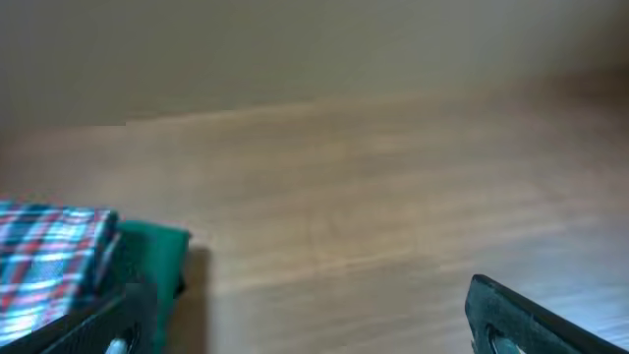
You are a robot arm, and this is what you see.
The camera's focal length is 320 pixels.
distance camera pixel column 404, row 253
Report lengths in millimetres. Roughly is fine. Just the number. Answer: 408
Could you estimate how far pixel column 572, row 112 is from the camera in millimetres? Roughly is fine. Just the number. Answer: 633
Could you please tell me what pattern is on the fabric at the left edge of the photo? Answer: A plaid check
How far off is pixel column 51, row 299 from whoever took this picture in millimetres? Roughly is fine. Just the number. Answer: 224
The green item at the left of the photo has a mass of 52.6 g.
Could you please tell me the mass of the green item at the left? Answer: 52.6 g
What's the z-distance of the plaid cloth seen at column 47, row 268 from the camera in millimetres? Roughly is fine. Just the number. Answer: 245
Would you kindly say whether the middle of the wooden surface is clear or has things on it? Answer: The middle of the wooden surface is clear.
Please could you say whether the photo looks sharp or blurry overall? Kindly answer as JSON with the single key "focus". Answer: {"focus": "blurry"}
